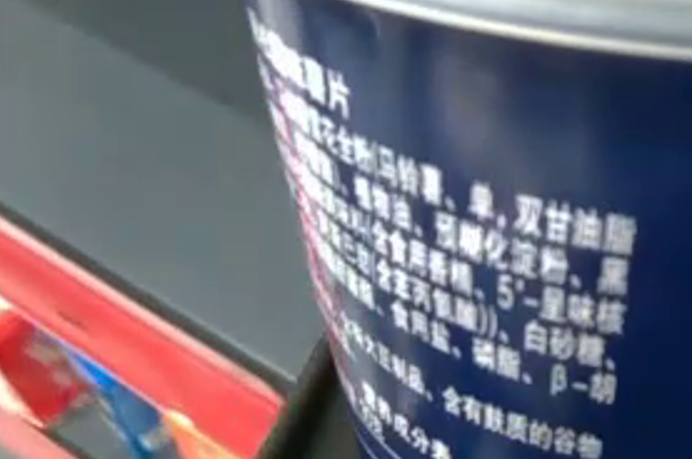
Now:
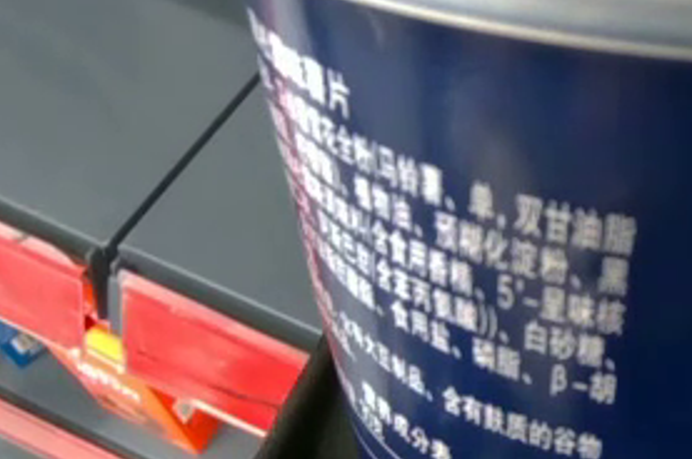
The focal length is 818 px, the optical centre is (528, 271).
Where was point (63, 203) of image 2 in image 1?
[277, 346]
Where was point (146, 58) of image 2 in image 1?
hidden
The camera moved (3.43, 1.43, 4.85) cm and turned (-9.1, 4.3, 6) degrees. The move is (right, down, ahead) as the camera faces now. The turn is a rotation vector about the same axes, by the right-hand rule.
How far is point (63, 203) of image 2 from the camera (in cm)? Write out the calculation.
In image 1: (277, 346)
Lens distortion: small
With the camera's turn undone = (277, 346) rotated by (9.1, -4.3, -6) degrees = (212, 246)
Disparity in x = 212 - 63 = 149 px
Pixels from centre = 212 - 528 = -316 px
Depth = (focal length * move right - pixels from centre * move ahead) / disparity = (818 * 3.43 - (-316) * 4.85) / 149 = (2805.74 - (-1532.6)) / 149 = 4338.34 / 149 = 29.1 cm
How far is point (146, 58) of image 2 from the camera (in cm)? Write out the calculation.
In image 1: hidden, so can't triangulate
Estimated depth ≈ 33.0 cm
